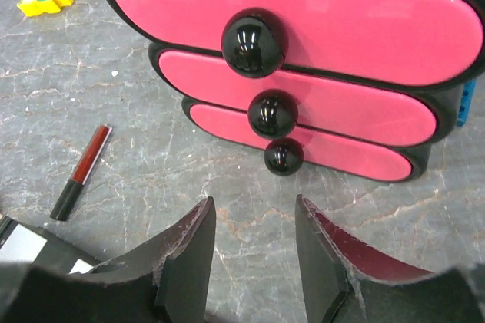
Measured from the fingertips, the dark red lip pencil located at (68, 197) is 23.7 centimeters away.
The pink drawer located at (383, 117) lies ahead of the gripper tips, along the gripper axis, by 5.6 centimeters.
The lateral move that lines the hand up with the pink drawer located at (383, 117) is 7.1 centimeters to the right.
